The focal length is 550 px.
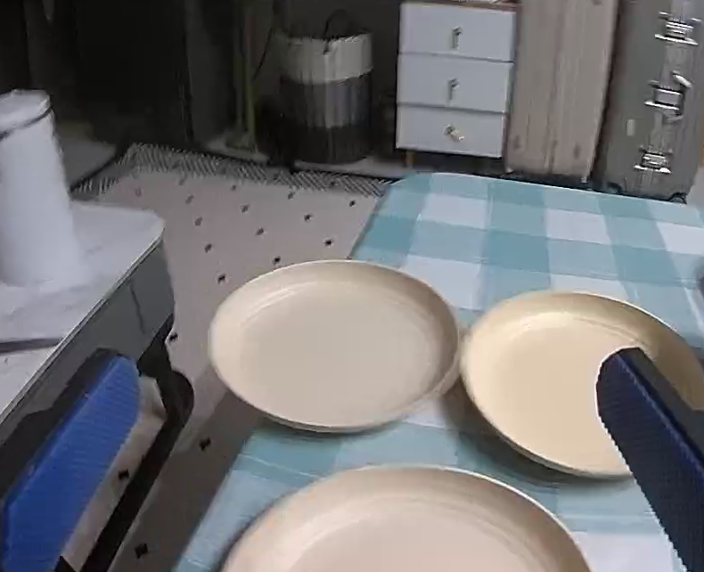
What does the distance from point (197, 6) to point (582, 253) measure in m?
1.627

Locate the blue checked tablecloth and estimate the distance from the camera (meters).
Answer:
[552,225], 0.619 meters

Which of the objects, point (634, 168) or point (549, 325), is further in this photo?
point (634, 168)

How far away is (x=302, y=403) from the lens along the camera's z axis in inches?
15.54

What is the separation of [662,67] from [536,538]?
1527mm

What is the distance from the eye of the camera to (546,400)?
393mm

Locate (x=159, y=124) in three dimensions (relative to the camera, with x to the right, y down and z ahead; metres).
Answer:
(-0.730, -0.585, 1.899)

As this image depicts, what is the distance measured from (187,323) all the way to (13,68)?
1.799 meters

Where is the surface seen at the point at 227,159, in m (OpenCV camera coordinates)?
(-0.444, -0.439, 1.875)

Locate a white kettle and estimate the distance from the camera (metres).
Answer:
(18, 190), 0.575 metres

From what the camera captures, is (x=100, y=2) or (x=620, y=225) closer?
(x=620, y=225)

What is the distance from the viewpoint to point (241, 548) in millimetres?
275

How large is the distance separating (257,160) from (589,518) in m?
1.733

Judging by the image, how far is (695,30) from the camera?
123.5 centimetres

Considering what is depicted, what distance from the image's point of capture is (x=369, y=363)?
1.418ft

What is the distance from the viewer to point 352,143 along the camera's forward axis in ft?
5.976

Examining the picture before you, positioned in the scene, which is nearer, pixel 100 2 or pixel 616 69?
pixel 616 69

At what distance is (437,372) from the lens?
421 mm

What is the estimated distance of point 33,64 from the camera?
6.466 ft
